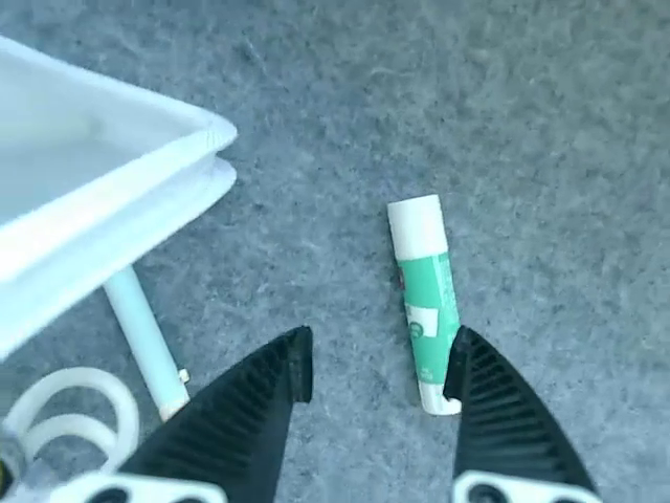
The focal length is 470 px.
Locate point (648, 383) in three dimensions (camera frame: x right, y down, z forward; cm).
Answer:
(12.8, 5.5, 20.0)

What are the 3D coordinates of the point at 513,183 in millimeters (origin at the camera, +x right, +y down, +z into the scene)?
(69, -28, 196)

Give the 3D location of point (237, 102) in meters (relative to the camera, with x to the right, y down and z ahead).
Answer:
(-0.045, -0.061, 0.192)

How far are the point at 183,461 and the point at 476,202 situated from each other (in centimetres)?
15.2

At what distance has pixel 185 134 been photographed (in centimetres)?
18.7

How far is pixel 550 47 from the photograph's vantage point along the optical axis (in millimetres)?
195

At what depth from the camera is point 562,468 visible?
0.079 m

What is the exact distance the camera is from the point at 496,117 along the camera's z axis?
195 mm

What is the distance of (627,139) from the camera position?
0.197 m

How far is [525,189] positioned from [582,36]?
67 mm

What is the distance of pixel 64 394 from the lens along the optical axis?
0.638ft

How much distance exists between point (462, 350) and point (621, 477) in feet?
0.461

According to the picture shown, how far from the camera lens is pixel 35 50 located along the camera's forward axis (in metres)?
0.189

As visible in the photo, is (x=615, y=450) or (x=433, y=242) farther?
(x=615, y=450)

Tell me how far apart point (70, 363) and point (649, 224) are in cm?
24.6

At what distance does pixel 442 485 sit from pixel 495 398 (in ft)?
0.400

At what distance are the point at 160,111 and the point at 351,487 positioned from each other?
0.566 ft

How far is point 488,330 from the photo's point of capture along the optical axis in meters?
0.198

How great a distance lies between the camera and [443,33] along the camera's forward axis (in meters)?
0.194
